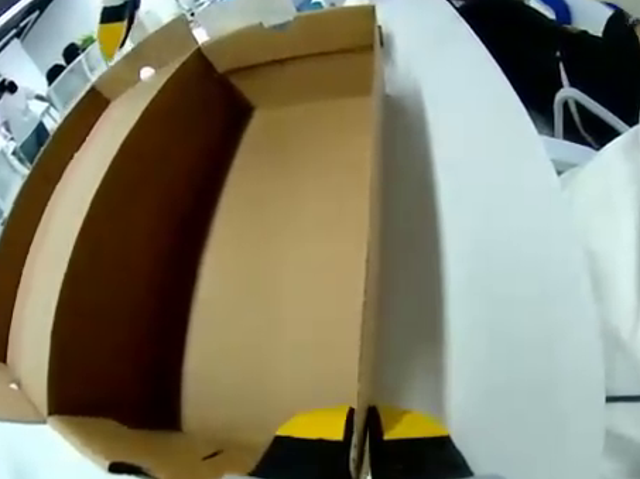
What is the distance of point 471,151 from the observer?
199mm

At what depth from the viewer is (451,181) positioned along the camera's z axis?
0.625ft

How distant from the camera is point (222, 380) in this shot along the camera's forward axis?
0.538ft

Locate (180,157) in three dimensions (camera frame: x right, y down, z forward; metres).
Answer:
(-0.113, -0.068, 0.214)

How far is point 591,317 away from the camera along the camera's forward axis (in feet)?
0.406

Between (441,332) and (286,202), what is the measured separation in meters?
0.135

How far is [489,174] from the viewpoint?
187mm

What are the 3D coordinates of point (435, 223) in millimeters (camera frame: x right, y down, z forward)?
(73, -11, 179)

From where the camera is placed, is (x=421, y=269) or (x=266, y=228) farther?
(x=266, y=228)

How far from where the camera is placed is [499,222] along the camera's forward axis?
0.554 feet

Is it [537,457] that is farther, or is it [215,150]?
[215,150]

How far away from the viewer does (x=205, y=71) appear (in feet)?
0.749

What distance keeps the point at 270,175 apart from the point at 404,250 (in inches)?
4.70

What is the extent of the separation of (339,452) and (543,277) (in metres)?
0.159

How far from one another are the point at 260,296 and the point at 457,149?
0.580ft

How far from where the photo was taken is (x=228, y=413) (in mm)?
153

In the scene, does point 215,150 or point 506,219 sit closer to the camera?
point 506,219

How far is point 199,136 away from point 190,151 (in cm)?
1.9

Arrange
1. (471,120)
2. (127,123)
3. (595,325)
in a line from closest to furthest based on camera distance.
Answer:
(595,325)
(127,123)
(471,120)

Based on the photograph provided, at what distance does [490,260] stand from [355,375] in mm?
106

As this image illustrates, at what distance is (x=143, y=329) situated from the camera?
0.554 feet

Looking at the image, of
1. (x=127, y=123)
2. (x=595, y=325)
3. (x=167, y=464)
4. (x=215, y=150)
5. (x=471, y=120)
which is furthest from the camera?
(x=215, y=150)

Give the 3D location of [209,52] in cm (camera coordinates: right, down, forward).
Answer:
(-10.5, -17.2, 22.0)
